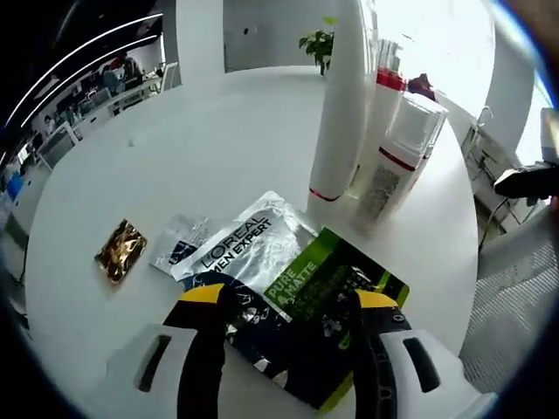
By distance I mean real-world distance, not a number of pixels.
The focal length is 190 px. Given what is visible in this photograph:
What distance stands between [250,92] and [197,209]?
0.439 m

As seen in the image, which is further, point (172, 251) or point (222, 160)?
point (222, 160)

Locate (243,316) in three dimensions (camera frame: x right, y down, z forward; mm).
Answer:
(-27, 73, 108)

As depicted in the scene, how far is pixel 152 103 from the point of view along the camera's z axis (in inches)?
19.74

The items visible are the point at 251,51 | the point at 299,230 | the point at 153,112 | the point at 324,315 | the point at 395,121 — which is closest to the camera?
the point at 395,121

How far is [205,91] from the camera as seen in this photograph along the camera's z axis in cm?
50.8

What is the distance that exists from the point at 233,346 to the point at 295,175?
0.176 metres

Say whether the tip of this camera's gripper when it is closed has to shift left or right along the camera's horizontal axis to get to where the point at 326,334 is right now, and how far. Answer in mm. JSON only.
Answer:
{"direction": "right", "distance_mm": 31}

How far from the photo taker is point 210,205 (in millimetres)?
173

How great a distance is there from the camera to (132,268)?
12.2 centimetres

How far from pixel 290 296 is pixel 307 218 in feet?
0.232

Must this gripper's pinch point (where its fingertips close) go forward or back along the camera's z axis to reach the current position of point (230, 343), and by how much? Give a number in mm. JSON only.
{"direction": "back", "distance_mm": 29}

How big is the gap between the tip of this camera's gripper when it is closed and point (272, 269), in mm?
11

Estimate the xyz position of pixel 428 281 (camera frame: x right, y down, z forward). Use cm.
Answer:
(13.6, 6.8, 12.3)

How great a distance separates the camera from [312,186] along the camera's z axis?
5.57 inches

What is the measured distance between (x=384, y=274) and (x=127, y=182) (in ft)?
1.090

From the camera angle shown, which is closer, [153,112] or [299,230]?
[299,230]

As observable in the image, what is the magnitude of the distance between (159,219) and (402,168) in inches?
8.44

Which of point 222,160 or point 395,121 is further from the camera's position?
point 222,160

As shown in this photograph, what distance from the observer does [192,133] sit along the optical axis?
0.281 meters

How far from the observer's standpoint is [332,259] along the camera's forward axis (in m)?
0.137

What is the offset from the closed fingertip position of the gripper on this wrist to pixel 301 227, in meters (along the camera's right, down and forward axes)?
(0.018, -0.035, 0.032)

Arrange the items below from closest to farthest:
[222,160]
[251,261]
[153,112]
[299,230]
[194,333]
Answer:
[194,333] < [251,261] < [299,230] < [222,160] < [153,112]

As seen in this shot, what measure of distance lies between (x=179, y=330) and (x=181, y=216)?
12.6cm

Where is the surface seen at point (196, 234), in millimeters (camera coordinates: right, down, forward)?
(-77, 22, 151)

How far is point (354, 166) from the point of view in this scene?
118mm

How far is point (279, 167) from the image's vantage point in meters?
0.215
